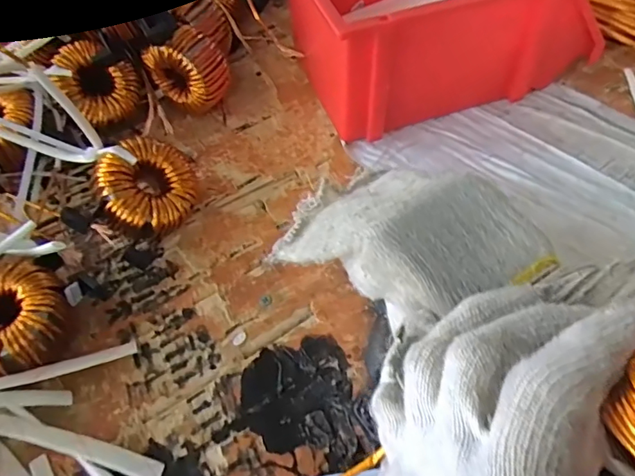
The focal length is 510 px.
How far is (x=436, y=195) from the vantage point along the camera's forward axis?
0.263 m

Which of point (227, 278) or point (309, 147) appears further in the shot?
point (309, 147)

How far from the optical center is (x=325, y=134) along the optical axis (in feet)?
1.486

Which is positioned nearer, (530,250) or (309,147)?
(530,250)

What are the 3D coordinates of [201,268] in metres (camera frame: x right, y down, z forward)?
(-0.086, 0.023, 0.378)

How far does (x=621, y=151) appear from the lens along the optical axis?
431 millimetres

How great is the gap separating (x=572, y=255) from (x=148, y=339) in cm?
30.9

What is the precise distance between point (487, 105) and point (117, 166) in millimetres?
325

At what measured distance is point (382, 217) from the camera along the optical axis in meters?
0.264

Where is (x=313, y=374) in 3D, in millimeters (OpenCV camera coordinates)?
(-2, 88, 330)

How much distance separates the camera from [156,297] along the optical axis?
365 mm

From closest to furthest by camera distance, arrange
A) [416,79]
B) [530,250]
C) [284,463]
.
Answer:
[530,250] → [284,463] → [416,79]

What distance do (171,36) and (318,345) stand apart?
0.928 feet

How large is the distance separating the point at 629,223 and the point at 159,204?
1.157ft

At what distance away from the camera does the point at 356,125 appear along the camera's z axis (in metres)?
0.420

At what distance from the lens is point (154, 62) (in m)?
0.431

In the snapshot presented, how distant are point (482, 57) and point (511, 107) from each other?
0.063m

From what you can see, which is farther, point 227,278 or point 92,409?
point 227,278

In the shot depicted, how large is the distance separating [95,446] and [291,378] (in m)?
0.123

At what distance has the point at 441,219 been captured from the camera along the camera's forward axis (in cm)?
25.4

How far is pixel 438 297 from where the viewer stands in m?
0.235

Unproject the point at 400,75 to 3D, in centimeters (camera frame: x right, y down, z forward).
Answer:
(6.4, -12.5, 39.2)

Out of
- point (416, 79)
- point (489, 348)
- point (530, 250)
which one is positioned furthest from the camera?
point (416, 79)
